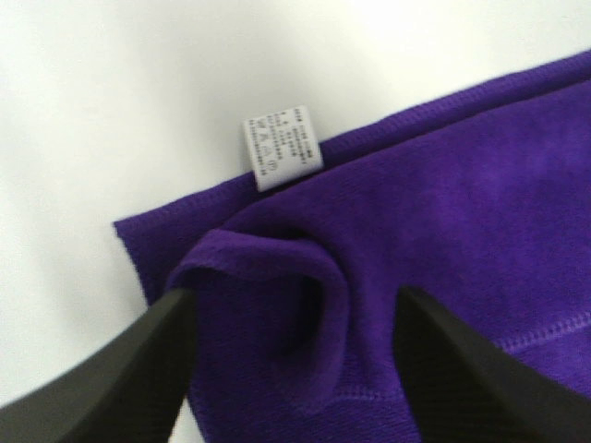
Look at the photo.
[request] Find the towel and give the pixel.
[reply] (x=443, y=232)
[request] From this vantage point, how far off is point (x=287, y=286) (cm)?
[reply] Approximately 16.6 centimeters.
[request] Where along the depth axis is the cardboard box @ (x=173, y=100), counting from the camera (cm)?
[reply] I can't see the cardboard box here.
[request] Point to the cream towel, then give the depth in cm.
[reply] I can't spot any cream towel.
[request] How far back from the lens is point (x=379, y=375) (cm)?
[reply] Approximately 16.5 centimeters.
